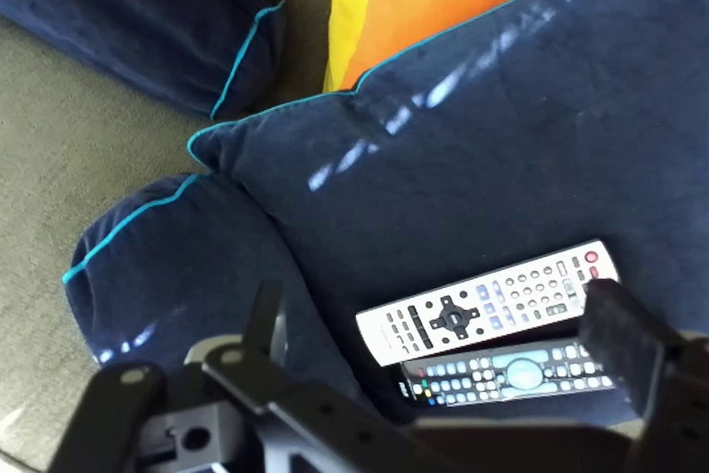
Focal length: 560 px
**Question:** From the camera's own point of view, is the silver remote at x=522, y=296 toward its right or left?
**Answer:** Right

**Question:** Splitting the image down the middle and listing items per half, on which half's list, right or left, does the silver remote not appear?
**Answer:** Left

